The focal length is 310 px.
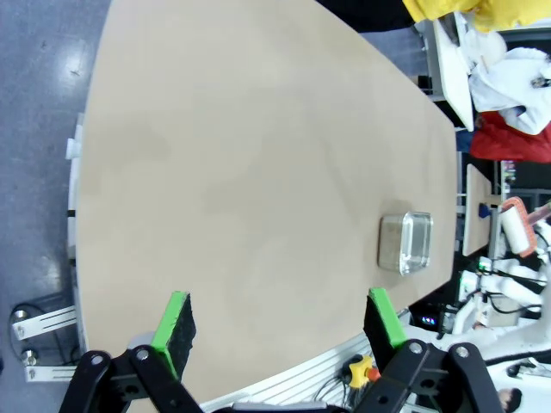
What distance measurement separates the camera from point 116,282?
0.261m

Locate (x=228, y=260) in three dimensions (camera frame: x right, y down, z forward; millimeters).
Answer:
(-52, 56, 351)

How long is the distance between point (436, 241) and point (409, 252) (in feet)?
0.924

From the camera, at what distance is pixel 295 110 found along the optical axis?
41.9 centimetres

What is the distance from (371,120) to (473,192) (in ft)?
5.825

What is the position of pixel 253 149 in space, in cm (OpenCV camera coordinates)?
(-2.5, -7.5, 37.1)

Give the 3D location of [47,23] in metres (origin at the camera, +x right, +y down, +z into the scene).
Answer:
(-0.816, -0.677, 0.759)

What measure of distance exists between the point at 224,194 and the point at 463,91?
149.5 centimetres

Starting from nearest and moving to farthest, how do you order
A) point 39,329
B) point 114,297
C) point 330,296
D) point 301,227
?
point 114,297 < point 301,227 < point 330,296 < point 39,329

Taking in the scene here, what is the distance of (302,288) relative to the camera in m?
0.442

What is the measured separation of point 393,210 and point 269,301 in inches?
15.08

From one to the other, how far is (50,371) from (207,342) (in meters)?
0.955

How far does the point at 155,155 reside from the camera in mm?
286

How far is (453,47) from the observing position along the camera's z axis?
1210mm

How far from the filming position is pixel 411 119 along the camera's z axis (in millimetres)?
718

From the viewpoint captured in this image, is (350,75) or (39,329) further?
(39,329)

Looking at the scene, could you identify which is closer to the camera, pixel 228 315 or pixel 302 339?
pixel 228 315

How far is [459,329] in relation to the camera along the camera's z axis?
1.830 metres

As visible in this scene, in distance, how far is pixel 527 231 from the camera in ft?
1.741

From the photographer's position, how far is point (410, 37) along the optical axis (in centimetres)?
233.4

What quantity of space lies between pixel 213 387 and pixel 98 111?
33.1 cm

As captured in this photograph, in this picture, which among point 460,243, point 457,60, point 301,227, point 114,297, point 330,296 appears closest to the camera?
point 114,297

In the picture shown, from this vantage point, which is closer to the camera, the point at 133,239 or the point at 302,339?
the point at 133,239
